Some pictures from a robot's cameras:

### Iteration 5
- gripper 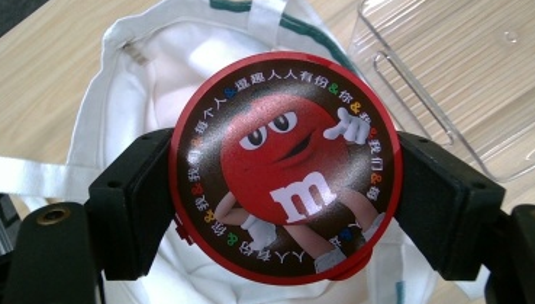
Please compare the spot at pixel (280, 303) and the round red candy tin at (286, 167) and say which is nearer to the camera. Weighing the spot at pixel (280, 303) against the round red candy tin at (286, 167) for camera distance, the nearer is the round red candy tin at (286, 167).
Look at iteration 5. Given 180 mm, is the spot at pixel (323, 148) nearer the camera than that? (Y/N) Y.
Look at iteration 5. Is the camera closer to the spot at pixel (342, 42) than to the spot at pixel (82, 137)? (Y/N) N.

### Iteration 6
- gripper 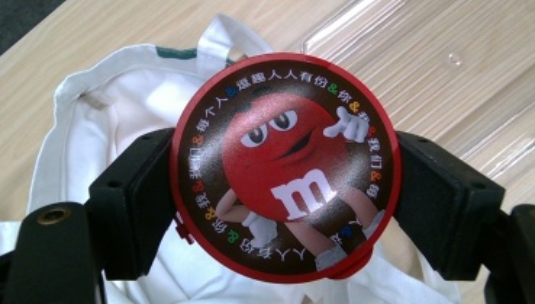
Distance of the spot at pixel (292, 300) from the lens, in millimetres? The depth of the spot at pixel (292, 300) is 274 mm.
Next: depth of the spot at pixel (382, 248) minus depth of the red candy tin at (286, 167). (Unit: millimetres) The front-to-back separation from the red candy tin at (286, 167) back to the spot at pixel (382, 248) is 194 mm.
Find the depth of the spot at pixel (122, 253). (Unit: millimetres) Relative to the camera, the spot at pixel (122, 253) sits at a depth of 72 mm.
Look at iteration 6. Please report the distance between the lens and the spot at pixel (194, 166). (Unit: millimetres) Seen from the camera, the spot at pixel (194, 166) lies at a depth of 90 mm.

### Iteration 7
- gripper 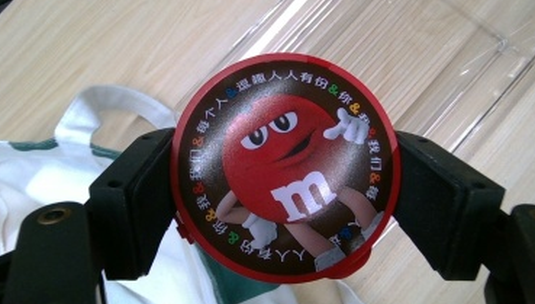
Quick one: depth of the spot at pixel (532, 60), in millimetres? From the lens, the spot at pixel (532, 60) is about 284 mm away.
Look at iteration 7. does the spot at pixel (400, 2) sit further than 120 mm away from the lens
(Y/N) Y.
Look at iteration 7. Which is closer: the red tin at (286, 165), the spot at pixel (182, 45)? Comparing how far the red tin at (286, 165) and the spot at pixel (182, 45) are from the camera, the nearer is the red tin at (286, 165).

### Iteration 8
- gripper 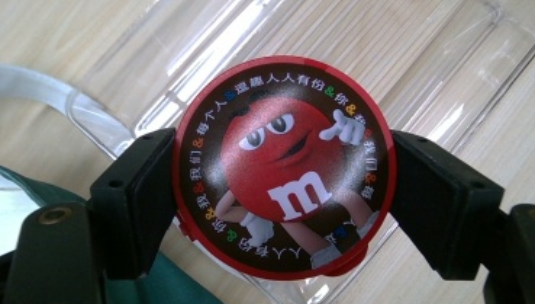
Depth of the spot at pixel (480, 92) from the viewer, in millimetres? Measured from the camera, the spot at pixel (480, 92) is 234 mm away.
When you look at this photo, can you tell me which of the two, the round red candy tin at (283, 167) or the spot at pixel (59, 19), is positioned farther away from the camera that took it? Comparing the spot at pixel (59, 19) and the round red candy tin at (283, 167), the more distant object is the spot at pixel (59, 19).
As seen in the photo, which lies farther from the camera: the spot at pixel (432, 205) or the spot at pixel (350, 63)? In this photo, of the spot at pixel (432, 205) and the spot at pixel (350, 63), the more distant one is the spot at pixel (350, 63).
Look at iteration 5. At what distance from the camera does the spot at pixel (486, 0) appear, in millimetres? From the lens, the spot at pixel (486, 0) is about 293 mm away.
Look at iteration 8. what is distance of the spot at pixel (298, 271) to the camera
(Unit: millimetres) Measured from the camera, the spot at pixel (298, 271) is 88 mm away.
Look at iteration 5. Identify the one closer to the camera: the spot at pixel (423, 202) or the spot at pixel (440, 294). Comparing the spot at pixel (423, 202) and the spot at pixel (440, 294), the smaller distance from the camera belongs to the spot at pixel (423, 202).
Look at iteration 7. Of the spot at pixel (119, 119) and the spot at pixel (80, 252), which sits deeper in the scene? Between the spot at pixel (119, 119) and the spot at pixel (80, 252), the object deeper in the scene is the spot at pixel (119, 119).
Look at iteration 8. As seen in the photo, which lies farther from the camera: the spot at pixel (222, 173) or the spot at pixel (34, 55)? Of the spot at pixel (222, 173) and the spot at pixel (34, 55), the one sitting further away is the spot at pixel (34, 55).
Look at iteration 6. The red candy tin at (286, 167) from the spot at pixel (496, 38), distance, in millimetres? The segment joining the red candy tin at (286, 167) and the spot at pixel (496, 38) has a length of 317 mm.
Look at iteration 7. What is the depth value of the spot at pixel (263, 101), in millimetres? The camera's distance to the spot at pixel (263, 101) comes out to 90 mm.
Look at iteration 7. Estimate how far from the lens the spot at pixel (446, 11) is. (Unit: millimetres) The depth at the spot at pixel (446, 11) is 294 mm.
